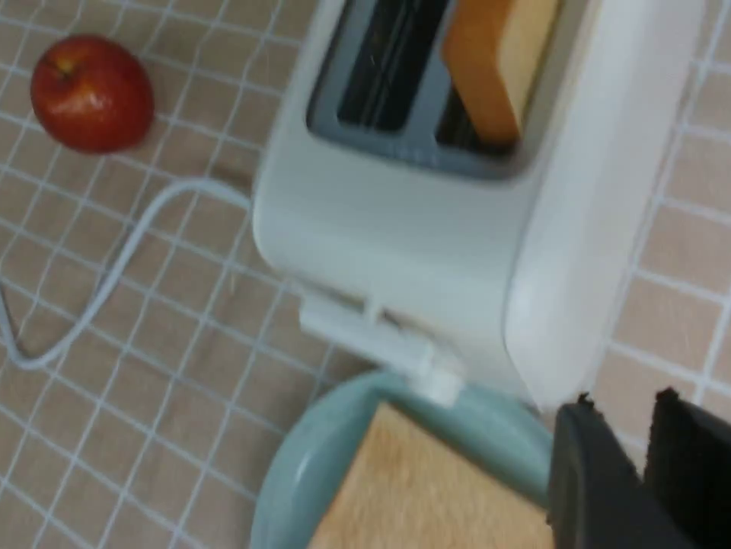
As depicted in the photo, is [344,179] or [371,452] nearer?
[344,179]

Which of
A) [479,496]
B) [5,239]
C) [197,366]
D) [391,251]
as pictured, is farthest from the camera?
[5,239]

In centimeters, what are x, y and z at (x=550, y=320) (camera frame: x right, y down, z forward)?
(6.3, 1.6, 23.7)

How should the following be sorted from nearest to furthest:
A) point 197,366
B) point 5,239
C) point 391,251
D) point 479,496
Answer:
point 391,251 < point 479,496 < point 197,366 < point 5,239

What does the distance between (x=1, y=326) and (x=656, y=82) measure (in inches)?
19.27

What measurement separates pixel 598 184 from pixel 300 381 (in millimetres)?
230

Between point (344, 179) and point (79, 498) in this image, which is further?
point (79, 498)

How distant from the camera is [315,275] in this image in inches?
10.38

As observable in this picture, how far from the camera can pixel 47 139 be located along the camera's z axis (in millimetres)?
570

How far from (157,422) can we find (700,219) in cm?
35.3

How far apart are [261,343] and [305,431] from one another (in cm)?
7.0

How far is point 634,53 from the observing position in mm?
255

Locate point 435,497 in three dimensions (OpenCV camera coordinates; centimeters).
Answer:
(3.4, 11.1, 34.2)

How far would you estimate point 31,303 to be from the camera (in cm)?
53.3

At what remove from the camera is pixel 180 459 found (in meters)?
0.44

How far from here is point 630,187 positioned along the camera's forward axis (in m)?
0.30

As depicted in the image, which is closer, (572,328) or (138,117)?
(572,328)

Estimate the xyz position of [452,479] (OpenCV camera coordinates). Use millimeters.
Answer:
(43, 101, 342)

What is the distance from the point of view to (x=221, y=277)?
0.47m

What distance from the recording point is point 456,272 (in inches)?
9.24

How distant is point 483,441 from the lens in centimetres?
35.1

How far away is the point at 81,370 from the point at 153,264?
9.3 cm

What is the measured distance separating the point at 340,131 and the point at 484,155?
0.187 ft
